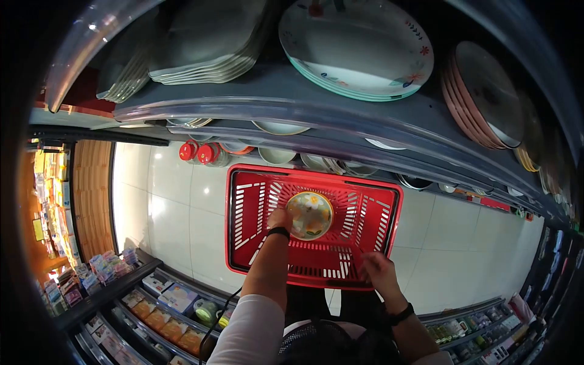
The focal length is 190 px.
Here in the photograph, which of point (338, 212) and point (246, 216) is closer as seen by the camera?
point (246, 216)

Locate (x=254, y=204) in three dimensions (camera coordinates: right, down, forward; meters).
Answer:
(-0.184, 0.050, 0.637)

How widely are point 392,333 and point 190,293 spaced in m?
1.581

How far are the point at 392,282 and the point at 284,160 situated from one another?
790 mm

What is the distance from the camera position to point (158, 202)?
1366 mm

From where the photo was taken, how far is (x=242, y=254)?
0.552 metres

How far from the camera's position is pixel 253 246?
63.7cm

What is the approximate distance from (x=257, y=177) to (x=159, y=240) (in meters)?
1.624

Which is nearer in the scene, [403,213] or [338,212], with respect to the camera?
[338,212]

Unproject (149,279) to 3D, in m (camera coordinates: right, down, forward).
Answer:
(-1.457, 0.827, 1.108)

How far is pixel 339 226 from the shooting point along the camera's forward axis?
2.465 feet

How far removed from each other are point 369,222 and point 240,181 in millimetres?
435

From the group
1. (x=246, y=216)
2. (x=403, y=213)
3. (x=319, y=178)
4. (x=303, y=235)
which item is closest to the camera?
(x=319, y=178)

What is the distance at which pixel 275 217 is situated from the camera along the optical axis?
567mm

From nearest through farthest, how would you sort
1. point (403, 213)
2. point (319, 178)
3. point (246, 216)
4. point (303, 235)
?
point (319, 178) → point (246, 216) → point (303, 235) → point (403, 213)

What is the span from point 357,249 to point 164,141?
174.6 centimetres

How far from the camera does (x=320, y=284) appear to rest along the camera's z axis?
1.595 ft

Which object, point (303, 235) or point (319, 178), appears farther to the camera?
point (303, 235)

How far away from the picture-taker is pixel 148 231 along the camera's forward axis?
4.710ft

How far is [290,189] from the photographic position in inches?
28.89

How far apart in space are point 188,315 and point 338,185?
1.536 meters

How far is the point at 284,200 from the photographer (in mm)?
747

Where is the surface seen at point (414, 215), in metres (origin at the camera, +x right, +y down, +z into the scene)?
(0.838, 0.200, 1.283)
